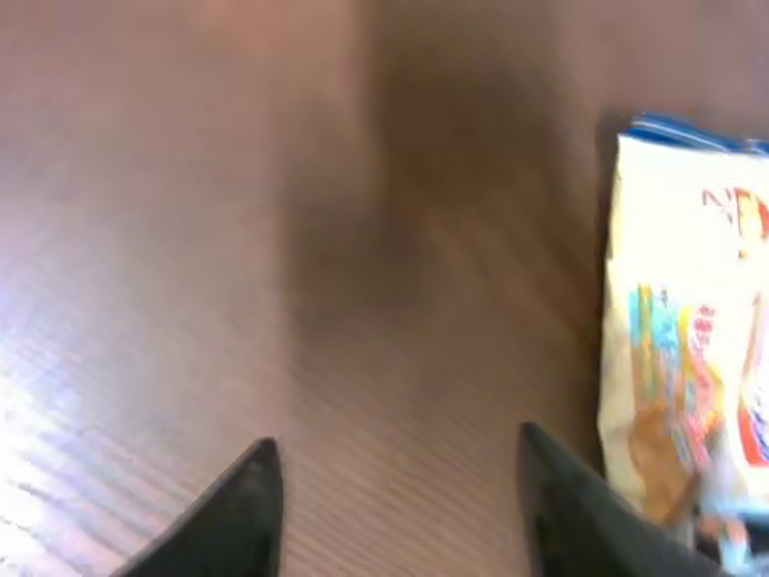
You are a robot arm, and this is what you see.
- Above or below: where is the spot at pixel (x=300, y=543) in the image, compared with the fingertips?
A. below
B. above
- A.
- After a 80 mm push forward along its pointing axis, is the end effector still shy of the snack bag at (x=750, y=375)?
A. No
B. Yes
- B.
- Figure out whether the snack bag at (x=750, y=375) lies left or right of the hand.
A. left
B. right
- B.
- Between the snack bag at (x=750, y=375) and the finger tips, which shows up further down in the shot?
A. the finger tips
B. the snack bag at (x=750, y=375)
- A.
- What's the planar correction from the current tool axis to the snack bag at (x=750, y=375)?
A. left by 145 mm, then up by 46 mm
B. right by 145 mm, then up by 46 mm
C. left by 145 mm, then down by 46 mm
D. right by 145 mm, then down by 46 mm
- D.
